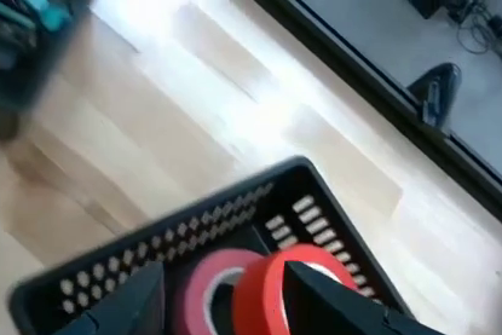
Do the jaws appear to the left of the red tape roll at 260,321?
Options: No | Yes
Yes
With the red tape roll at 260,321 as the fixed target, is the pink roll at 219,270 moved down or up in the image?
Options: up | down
down
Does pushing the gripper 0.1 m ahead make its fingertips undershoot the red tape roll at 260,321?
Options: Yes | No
No
